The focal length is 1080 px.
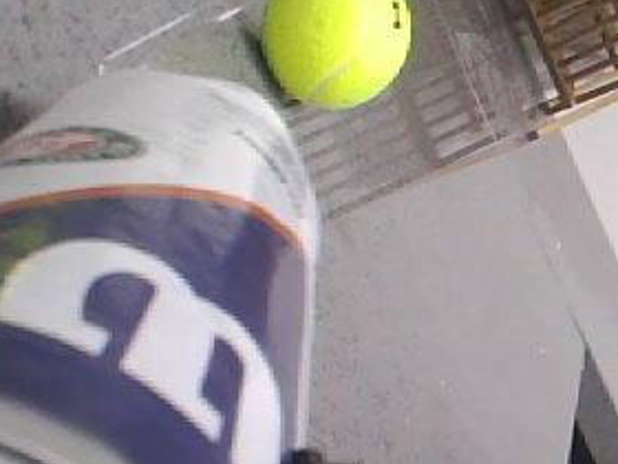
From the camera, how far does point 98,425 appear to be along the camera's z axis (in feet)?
0.310

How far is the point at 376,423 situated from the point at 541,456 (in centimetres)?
27.9

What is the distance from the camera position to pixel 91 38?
35.0 centimetres

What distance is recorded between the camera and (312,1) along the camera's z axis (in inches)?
18.30

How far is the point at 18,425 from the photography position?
0.090 metres

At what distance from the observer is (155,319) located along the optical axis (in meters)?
0.117

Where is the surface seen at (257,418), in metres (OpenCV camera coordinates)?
(-0.006, 0.021, 0.118)

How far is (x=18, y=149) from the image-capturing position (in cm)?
16.2

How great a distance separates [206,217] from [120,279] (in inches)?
1.29

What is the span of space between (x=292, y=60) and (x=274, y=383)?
1.163 ft

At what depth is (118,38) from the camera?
36.7 cm

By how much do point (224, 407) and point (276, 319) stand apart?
3.5 centimetres

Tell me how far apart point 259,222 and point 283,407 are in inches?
1.74

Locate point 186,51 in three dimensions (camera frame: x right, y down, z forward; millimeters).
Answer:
(-47, -68, 414)

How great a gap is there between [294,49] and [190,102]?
0.882ft

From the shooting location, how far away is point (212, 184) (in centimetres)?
16.6

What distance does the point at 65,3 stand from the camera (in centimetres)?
34.2

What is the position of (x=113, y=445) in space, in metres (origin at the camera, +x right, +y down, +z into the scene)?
(-0.017, 0.019, 0.093)
